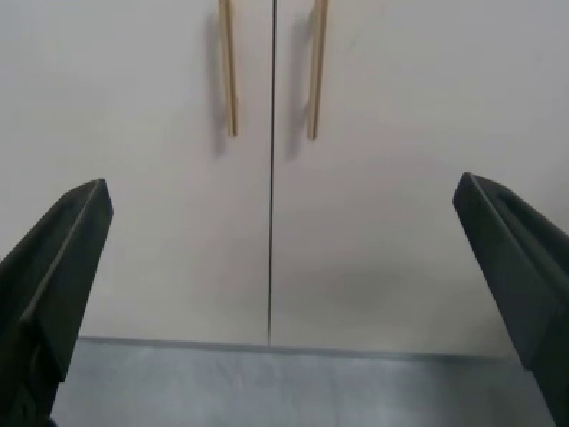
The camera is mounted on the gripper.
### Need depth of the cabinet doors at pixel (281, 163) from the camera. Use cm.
51.0 centimeters

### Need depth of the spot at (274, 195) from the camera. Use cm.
54.2 centimeters

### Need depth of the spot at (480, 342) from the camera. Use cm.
77.2 centimeters

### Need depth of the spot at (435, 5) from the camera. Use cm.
39.6 centimeters

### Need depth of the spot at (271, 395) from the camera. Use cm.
82.2 centimeters

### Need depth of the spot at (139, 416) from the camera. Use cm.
78.3 centimeters

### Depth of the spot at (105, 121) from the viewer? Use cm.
46.7 centimeters

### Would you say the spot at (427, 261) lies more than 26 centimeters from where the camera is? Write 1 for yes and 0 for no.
1

